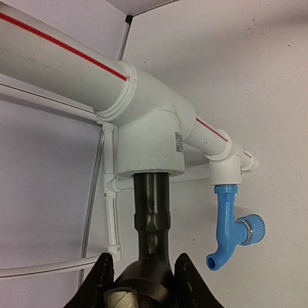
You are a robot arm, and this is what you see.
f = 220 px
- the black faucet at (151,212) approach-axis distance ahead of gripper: 21 millimetres.
